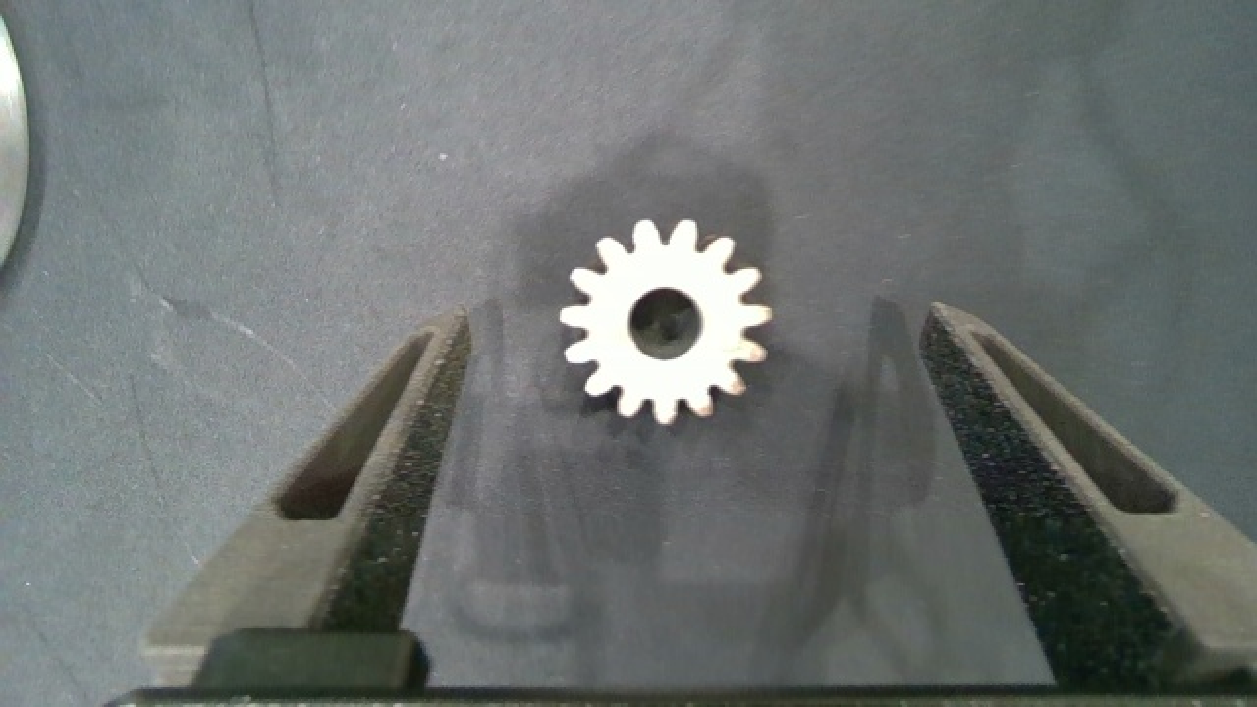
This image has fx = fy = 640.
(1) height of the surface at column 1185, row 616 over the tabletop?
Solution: 9.3 cm.
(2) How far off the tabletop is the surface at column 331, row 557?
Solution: 8.7 cm.
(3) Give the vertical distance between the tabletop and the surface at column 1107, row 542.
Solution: 8.3 cm.
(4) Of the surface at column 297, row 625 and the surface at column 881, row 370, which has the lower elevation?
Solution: The surface at column 881, row 370.
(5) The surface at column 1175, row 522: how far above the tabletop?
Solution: 8.2 cm.
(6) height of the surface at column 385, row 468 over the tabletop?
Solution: 7.3 cm.
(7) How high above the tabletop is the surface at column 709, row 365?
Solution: 2.3 cm.
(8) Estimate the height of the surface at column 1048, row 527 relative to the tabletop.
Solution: 7.2 cm.
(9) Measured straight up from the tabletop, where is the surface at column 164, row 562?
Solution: 0.0 cm.
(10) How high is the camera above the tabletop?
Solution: 15.2 cm.
